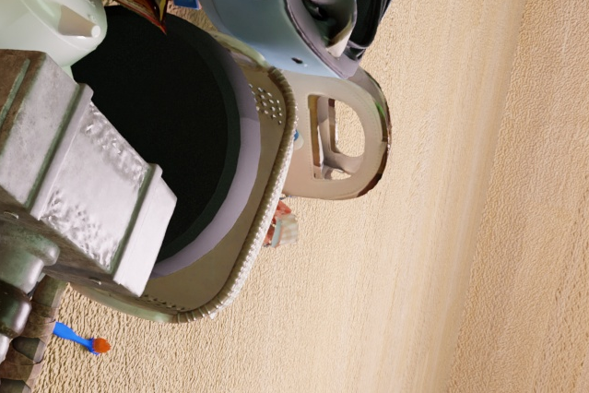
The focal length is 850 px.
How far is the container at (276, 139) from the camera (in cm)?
75.7
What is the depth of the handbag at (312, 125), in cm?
91.9
